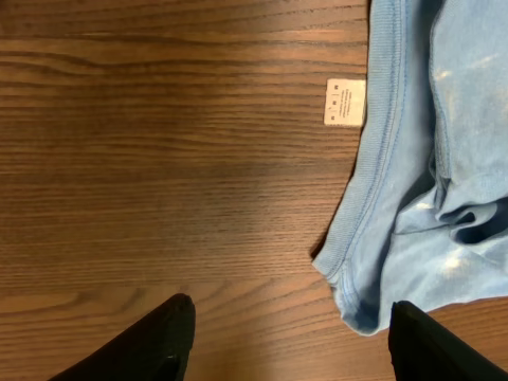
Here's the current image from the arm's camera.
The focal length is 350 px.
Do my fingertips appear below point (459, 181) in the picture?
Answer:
Yes.
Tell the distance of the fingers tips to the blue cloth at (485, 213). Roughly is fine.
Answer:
187 mm, roughly.
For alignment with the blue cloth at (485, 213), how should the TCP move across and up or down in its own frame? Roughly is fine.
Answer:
Move 129 mm to the right and 42 mm down.
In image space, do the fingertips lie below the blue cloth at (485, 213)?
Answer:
Yes.
